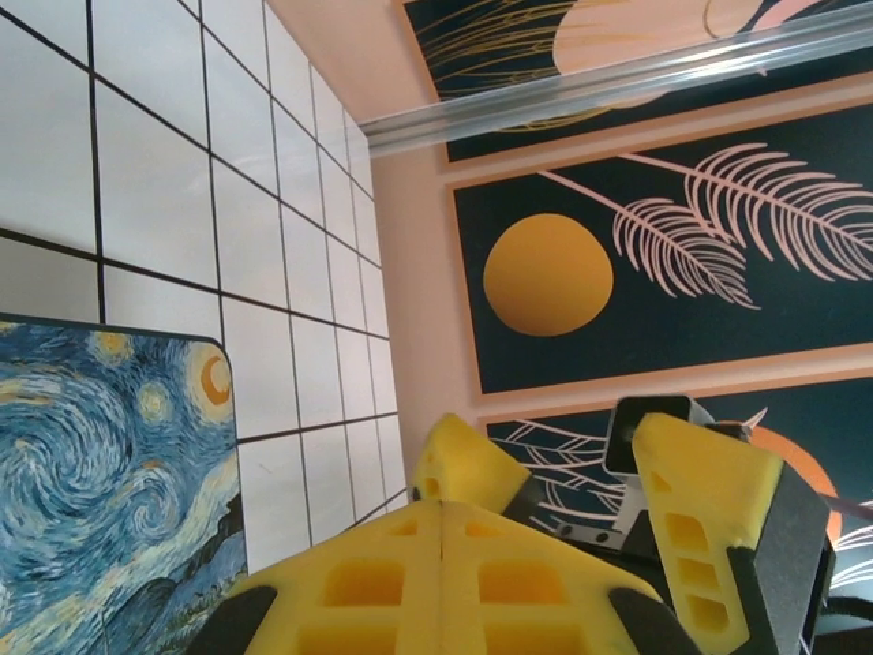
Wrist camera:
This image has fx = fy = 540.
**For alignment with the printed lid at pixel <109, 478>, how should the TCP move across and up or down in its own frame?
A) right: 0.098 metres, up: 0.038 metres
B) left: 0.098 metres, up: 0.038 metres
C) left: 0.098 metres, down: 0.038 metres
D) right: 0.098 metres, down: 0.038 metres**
C

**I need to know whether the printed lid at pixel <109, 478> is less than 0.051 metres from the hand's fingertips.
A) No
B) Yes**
A

